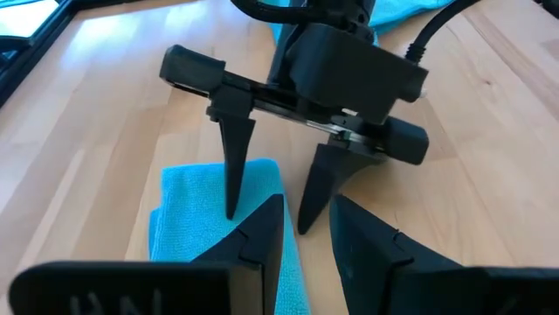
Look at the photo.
| the point at 156,189 distance from lens | 259mm |
| the point at 226,256 distance from lens | 61mm |
| the point at 30,17 distance from lens | 492mm |
| the point at 307,200 distance from lens | 213mm |
| the point at 430,243 distance from lens | 200mm |
| the point at 52,183 distance from lens | 279mm |
